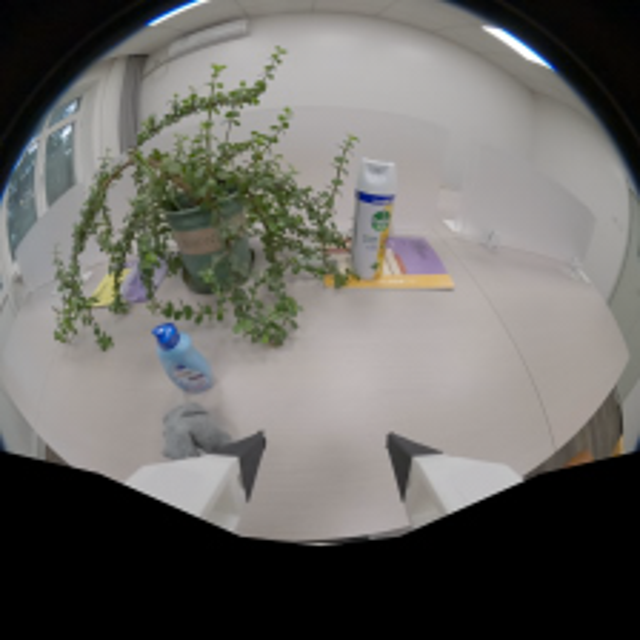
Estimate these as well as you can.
I want to know how far the purple book is from the camera. Measure in inches.
19.5 inches.

Can you see the spray can?
Yes.

Which one is closer to the lens, the spot at 478,264 or the bottle at pixel 184,358, in this image?
The bottle at pixel 184,358.

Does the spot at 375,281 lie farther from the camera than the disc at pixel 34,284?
I can't answer that: there isn't a disc in the photo.

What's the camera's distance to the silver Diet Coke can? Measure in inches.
No silver Diet Coke can in view, so I can't say.

The spot at 158,450 vs the spot at 398,170, which is nearer the lens?
The spot at 158,450.

